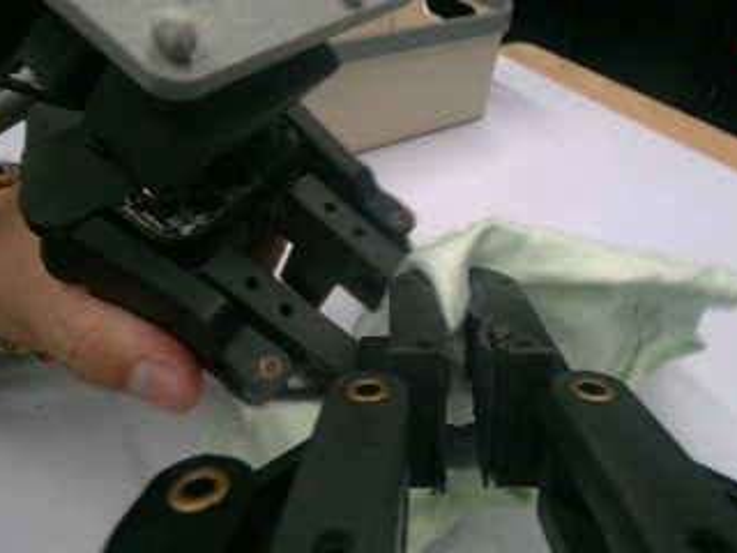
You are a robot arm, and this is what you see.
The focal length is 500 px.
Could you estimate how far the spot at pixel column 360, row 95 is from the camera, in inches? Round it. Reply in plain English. Along the camera's viewing axis, the spot at pixel column 360, row 95 is 14 in out.
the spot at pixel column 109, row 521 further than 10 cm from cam yes
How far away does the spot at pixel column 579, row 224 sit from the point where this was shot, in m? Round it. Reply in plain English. Seen from the camera, the spot at pixel column 579, row 224 lies at a depth of 0.32 m.
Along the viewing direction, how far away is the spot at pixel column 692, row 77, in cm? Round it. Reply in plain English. The spot at pixel column 692, row 77 appears at a camera distance of 141 cm.
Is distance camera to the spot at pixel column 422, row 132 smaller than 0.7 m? yes
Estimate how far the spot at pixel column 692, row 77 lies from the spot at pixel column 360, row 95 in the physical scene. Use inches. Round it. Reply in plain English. In the real scene, the spot at pixel column 360, row 95 and the spot at pixel column 692, row 77 are separated by 60 in, point to point.
